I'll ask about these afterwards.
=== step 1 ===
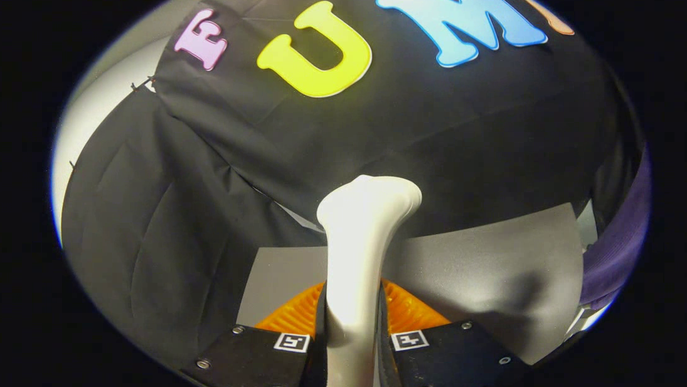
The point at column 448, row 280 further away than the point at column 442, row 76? Nope
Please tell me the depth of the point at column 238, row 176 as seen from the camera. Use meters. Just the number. 0.808
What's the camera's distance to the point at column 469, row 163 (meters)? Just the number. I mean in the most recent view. 0.495
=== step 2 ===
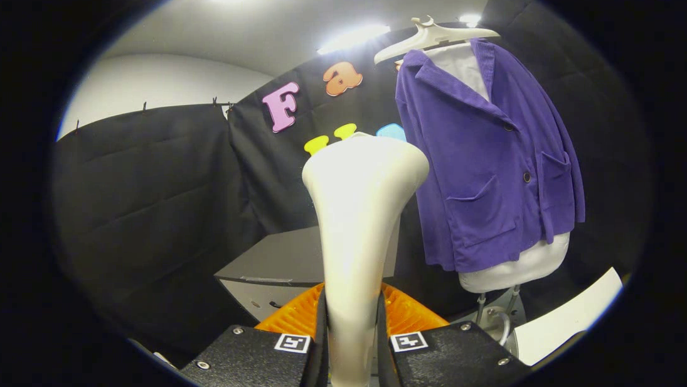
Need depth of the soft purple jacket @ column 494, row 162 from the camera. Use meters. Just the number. 0.338
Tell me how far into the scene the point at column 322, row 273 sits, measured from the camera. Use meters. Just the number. 0.359
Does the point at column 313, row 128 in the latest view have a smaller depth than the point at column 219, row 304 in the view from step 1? Nope
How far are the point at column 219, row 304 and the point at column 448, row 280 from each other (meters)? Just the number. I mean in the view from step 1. 0.960
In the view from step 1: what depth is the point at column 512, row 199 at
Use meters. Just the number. 0.512
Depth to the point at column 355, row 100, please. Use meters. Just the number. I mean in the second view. 0.977
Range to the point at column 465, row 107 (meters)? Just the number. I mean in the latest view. 0.334
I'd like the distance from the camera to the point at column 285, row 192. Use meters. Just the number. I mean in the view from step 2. 1.166
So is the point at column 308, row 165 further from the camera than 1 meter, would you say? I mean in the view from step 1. Nope
